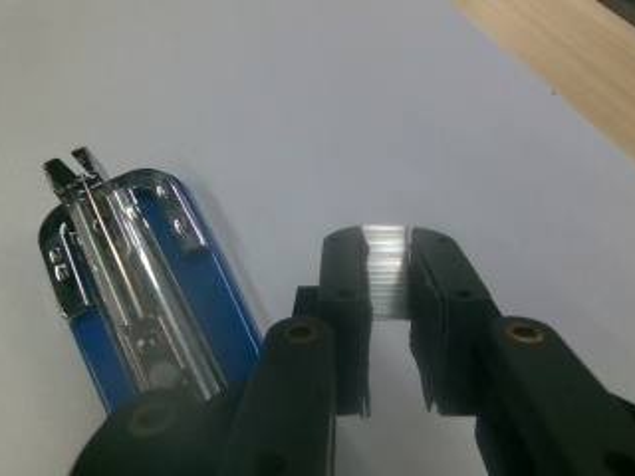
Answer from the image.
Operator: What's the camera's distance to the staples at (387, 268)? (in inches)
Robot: approx. 3.9 inches
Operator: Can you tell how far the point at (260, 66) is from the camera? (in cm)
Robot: approx. 21.9 centimetres
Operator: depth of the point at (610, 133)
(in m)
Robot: approx. 0.213 metres
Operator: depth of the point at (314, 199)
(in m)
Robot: approx. 0.183 metres
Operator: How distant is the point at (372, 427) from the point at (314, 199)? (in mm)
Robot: approx. 91 millimetres
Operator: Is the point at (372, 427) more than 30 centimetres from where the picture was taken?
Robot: no
